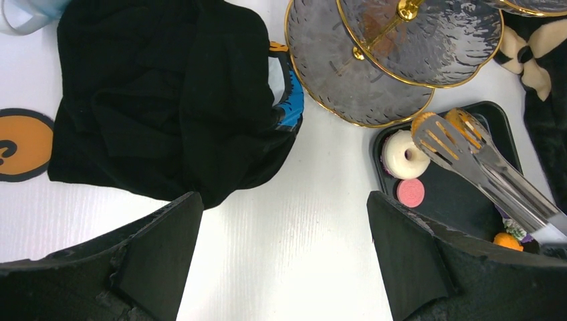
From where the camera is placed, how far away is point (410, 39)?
30.7 centimetres

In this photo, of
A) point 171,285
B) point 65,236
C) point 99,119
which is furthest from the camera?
point 65,236

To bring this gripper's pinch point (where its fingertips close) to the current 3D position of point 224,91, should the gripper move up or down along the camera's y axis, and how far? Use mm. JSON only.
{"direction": "up", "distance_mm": 90}

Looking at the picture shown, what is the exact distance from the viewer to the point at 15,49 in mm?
326

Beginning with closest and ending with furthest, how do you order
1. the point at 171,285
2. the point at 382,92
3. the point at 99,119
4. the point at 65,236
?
the point at 171,285, the point at 99,119, the point at 65,236, the point at 382,92

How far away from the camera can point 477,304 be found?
6.5 cm

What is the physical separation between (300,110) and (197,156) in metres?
0.121

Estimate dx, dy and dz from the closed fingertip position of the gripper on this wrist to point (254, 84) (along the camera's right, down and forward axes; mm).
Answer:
(-32, -96, 140)

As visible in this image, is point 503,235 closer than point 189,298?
No

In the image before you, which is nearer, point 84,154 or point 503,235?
point 84,154

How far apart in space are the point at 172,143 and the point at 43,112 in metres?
0.162

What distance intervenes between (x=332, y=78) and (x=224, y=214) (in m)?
0.238

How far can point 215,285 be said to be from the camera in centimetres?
36.0

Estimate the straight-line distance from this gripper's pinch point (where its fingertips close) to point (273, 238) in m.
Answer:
0.245

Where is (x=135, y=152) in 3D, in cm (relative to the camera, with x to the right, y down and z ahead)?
(-16.3, -1.0, 30.8)

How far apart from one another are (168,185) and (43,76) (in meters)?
0.199

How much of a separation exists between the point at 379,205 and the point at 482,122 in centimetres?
44.2

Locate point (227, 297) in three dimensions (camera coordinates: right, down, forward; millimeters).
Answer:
(-77, 172, 362)

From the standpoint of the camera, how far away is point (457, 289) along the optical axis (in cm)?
7.1

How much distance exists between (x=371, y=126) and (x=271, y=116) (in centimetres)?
15.9

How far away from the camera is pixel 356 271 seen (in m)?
0.403

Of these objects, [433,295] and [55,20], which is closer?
[433,295]

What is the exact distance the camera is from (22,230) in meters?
0.317

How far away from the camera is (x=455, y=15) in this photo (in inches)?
12.63

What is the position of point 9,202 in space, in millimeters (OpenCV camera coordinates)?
(-308, 45, 316)

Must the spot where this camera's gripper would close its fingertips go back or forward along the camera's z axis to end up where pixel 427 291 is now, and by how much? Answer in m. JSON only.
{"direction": "back", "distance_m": 0.062}

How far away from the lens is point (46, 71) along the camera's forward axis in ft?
1.089
